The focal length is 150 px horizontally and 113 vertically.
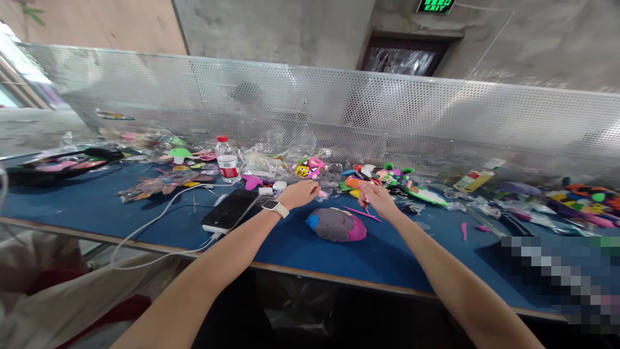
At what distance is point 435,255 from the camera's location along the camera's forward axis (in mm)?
318

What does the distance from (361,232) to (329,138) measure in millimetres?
568

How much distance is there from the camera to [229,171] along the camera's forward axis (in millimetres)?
556

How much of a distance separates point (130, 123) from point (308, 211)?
1.046m

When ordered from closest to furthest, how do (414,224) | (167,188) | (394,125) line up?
1. (414,224)
2. (167,188)
3. (394,125)

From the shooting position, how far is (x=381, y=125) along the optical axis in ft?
2.136

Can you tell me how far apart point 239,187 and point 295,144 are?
1.334 ft

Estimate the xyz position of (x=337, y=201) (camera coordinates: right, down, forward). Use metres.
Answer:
(0.125, 0.124, 0.553)

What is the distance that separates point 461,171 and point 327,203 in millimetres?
760

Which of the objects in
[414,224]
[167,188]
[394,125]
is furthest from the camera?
[394,125]

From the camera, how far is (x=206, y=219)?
1.240 ft

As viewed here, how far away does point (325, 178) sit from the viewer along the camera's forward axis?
667 mm

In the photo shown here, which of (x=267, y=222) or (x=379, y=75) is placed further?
(x=379, y=75)

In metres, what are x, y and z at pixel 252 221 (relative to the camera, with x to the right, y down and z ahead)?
(-0.117, 0.139, 0.354)

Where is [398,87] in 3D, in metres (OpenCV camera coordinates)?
(0.344, -0.423, 0.551)

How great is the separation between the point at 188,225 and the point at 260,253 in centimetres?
21.9

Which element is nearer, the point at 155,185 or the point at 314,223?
the point at 314,223

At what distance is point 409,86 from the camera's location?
0.543 meters

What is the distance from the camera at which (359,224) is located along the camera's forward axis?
0.402 m

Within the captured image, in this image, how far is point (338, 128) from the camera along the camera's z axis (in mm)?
728

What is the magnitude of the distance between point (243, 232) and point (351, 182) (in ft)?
1.367

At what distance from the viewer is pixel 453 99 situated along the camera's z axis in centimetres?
54.6

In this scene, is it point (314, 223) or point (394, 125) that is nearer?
point (314, 223)
